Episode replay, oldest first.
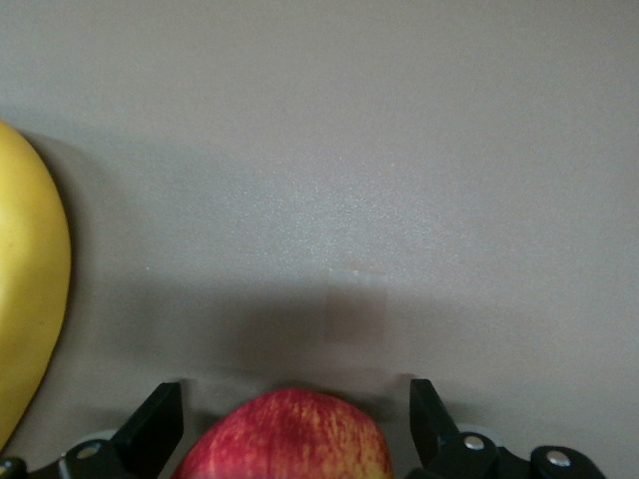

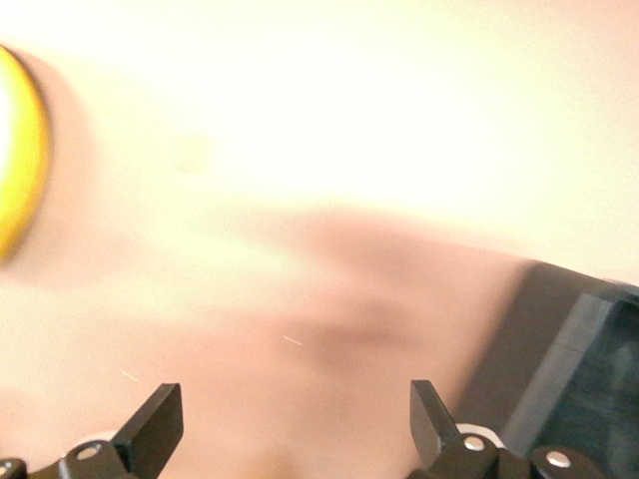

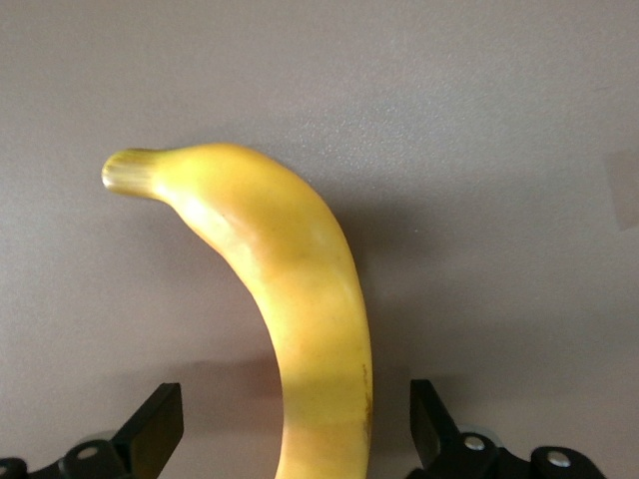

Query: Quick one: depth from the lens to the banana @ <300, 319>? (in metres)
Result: Around 0.121 m.
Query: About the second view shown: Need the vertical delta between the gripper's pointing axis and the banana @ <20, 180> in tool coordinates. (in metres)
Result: Up: 0.099 m.
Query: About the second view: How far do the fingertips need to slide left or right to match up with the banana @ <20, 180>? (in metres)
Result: Left: 0.217 m.
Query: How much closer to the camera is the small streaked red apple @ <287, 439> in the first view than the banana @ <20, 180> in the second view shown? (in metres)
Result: 0.176 m.
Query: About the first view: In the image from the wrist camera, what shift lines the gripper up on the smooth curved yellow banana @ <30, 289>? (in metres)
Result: Left: 0.089 m, then up: 0.049 m.
